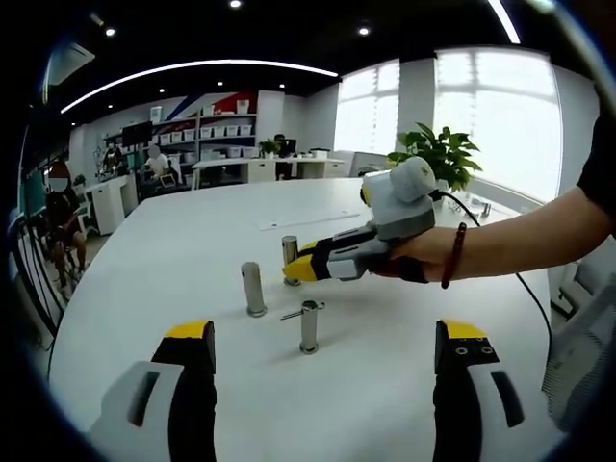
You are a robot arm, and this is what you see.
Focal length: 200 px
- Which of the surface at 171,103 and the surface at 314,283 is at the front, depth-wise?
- The surface at 314,283 is closer to the camera.
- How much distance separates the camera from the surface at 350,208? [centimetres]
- Its depth is about 63.9 cm.
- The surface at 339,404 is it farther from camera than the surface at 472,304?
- No
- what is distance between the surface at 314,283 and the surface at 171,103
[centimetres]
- That's roughly 605.0 cm.
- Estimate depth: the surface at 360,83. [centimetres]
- Maybe 314.6 cm.
